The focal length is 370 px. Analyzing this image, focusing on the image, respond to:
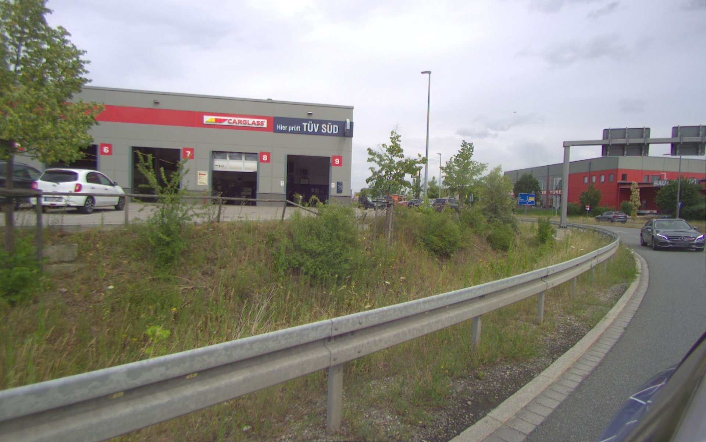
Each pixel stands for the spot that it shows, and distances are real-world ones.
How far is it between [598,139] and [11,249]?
33802 millimetres

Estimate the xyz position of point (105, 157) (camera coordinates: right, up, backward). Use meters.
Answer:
(-15.59, 3.69, -23.46)

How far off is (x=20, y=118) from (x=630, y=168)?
89101 mm

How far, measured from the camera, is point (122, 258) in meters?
8.12

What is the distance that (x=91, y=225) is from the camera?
871 cm

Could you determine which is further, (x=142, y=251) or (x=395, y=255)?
(x=395, y=255)

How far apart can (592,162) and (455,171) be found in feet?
240

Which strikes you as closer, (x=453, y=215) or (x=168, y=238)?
(x=168, y=238)

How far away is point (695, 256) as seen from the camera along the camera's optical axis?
13.8 meters

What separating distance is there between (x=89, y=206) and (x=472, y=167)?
18128mm

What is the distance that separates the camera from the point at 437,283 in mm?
13260

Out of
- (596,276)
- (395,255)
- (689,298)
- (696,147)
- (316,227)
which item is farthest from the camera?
(696,147)

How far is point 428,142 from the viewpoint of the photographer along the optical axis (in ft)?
66.1

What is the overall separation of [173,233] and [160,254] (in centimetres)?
53

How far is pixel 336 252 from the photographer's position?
11.2 meters

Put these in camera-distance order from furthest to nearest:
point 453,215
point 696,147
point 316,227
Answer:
1. point 696,147
2. point 453,215
3. point 316,227

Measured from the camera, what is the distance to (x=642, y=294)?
23.8 feet

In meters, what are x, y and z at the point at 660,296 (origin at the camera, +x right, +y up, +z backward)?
(6.06, -1.49, -7.09)

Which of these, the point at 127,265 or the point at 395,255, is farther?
the point at 395,255

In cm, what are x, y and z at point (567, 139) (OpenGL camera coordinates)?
(1736, 587, -2887)

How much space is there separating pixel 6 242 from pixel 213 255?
158 inches

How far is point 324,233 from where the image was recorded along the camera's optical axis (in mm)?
10958

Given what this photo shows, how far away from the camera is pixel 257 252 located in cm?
1026
